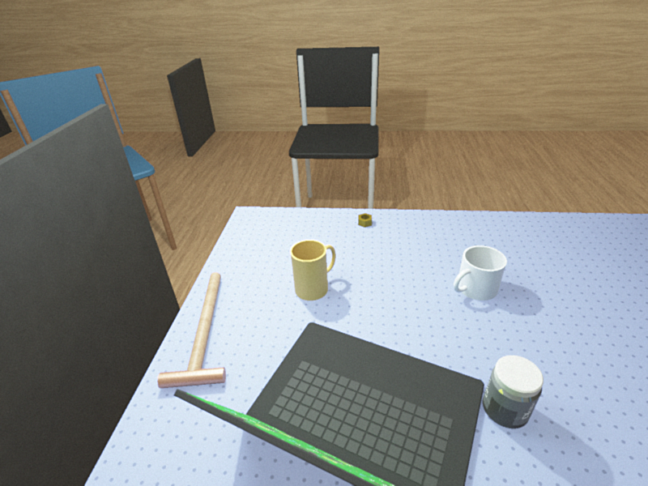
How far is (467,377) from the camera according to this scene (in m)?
0.671

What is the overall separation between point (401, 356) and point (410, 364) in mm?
22

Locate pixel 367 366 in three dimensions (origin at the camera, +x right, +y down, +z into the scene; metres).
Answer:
(0.076, 0.215, 0.696)

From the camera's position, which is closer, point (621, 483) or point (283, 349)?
point (621, 483)

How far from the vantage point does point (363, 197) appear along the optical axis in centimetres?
248.0

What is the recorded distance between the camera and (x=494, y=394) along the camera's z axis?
1.936ft

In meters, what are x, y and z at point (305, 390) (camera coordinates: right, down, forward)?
(-0.030, 0.244, 0.662)

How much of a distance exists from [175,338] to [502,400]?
1.926 ft

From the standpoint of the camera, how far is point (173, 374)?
68.2cm

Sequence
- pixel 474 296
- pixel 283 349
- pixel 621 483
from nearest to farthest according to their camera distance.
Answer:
pixel 621 483
pixel 283 349
pixel 474 296

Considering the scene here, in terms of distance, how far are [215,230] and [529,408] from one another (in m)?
1.926

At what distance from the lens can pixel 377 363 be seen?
701 mm

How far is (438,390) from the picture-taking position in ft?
2.140

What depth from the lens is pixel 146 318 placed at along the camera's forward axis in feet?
4.158

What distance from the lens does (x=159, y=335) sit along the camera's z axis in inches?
53.15

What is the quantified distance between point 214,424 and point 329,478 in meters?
0.201

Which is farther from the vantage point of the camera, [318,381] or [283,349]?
[283,349]

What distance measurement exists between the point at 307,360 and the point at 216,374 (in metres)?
0.157

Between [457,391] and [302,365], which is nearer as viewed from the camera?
[457,391]

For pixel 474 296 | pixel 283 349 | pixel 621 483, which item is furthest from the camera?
pixel 474 296

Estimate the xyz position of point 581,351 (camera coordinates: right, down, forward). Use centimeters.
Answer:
(46.3, 19.5, 71.8)

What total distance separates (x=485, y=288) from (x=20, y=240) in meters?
0.942

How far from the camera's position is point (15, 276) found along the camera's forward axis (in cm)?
79.1
